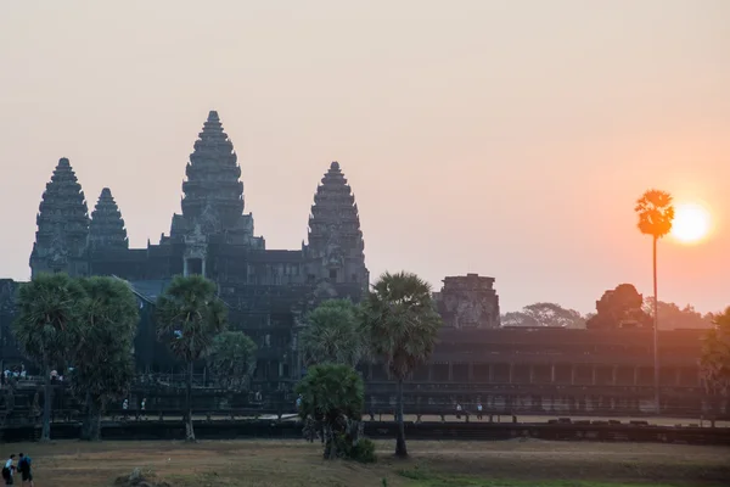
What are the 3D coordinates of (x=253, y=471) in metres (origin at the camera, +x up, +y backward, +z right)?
(-10.55, -79.12, -5.15)

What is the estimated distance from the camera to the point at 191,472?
248 feet

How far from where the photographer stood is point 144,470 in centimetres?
7375

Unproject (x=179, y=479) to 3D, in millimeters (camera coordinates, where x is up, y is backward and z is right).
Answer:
(-10010, -72750, -7889)

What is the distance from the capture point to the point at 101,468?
3066 inches

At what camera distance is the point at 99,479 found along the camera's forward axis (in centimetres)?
7300

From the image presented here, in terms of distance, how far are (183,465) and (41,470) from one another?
6.73 meters

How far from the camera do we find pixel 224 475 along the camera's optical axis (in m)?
76.7

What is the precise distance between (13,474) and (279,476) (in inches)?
529

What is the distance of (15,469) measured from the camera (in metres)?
70.4

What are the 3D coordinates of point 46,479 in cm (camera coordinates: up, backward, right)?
(-1001, -7275, -1353)

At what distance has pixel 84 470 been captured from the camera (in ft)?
250

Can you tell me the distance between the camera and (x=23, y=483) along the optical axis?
68.8m

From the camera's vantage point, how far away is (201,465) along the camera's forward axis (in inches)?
3145
